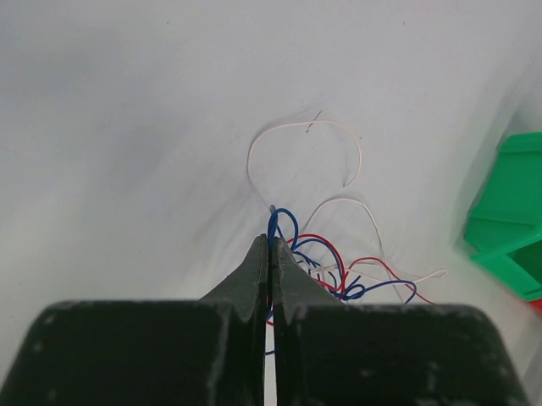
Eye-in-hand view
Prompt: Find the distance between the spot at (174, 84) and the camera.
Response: Its depth is about 232 millimetres.

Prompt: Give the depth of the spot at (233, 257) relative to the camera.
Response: The spot at (233, 257) sits about 258 millimetres away.

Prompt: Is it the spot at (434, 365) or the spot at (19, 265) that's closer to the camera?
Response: The spot at (434, 365) is in front.

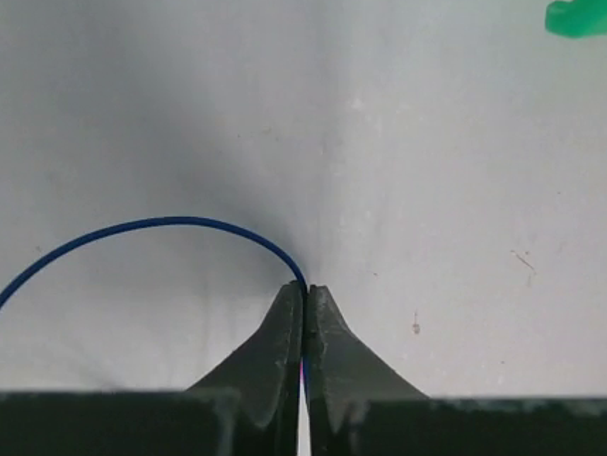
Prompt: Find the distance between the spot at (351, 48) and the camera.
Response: Its depth is about 128 millimetres.

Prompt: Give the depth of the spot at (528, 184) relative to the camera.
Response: The spot at (528, 184) sits about 160 millimetres away.

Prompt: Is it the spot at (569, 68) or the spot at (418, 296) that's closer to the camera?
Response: The spot at (569, 68) is in front.

